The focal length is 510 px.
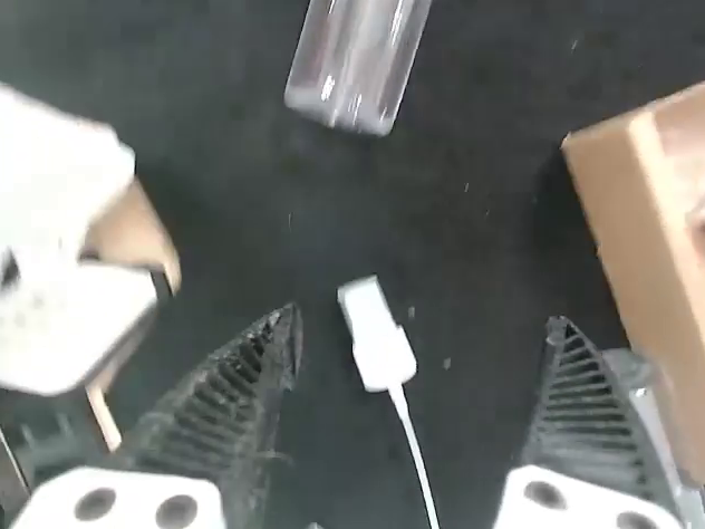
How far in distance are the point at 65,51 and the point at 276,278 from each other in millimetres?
124

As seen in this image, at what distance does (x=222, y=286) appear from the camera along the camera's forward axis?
21.5 cm

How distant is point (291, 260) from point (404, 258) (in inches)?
1.89

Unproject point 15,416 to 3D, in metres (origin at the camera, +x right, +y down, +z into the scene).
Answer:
(-0.145, 0.066, 0.218)

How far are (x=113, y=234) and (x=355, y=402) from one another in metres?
0.125

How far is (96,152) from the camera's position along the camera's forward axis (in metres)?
0.200

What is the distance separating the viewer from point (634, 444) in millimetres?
83

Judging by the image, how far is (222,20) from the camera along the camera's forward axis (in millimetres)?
202

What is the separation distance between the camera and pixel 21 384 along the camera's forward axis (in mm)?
208

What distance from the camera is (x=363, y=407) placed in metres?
0.223

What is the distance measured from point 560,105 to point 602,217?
5.0 centimetres

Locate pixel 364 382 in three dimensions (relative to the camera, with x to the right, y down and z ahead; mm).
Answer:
(5, 51, 222)

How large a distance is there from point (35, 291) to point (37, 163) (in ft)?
0.169

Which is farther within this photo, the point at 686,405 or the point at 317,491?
the point at 317,491

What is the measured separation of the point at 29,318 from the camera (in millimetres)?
206

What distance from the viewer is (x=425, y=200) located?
0.214 meters

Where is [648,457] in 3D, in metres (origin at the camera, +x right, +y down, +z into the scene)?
(0.046, 0.030, 0.081)

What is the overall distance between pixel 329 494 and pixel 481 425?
0.243ft

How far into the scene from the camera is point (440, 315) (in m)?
0.220
